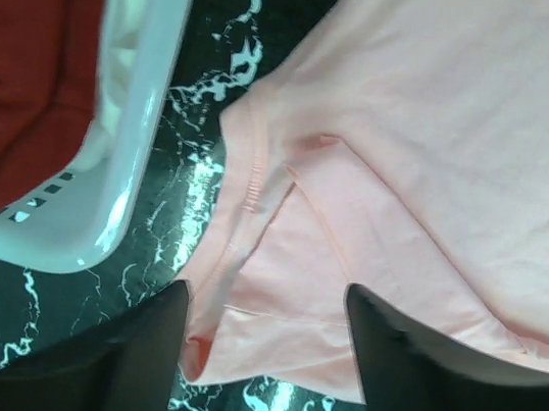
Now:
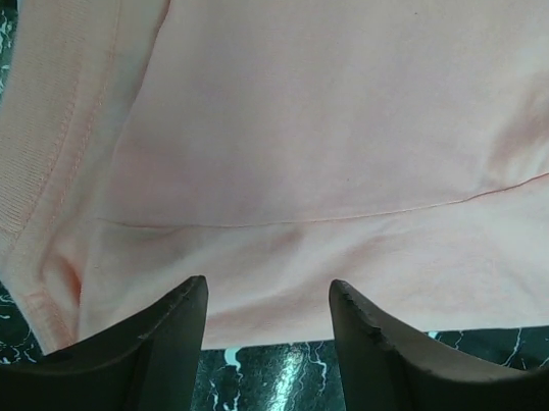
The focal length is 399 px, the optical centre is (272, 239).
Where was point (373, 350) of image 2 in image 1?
on the gripper
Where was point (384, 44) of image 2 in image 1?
hidden
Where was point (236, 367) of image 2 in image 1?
out of view
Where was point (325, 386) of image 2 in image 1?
out of view
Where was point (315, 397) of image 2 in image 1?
out of view
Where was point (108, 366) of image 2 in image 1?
on the gripper
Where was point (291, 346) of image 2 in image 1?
out of view
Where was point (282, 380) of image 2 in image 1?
out of view
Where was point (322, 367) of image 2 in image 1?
out of view
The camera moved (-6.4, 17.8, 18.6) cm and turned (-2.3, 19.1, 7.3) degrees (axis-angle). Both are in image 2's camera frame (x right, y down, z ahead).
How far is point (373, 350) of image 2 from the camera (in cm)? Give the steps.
Same point in image 1: it moves with the camera, so can't triangulate
Estimated depth ≈ 8.9 cm
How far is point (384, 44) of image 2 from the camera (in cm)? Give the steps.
Same point in image 1: hidden, so can't triangulate
Estimated depth ≈ 15.7 cm
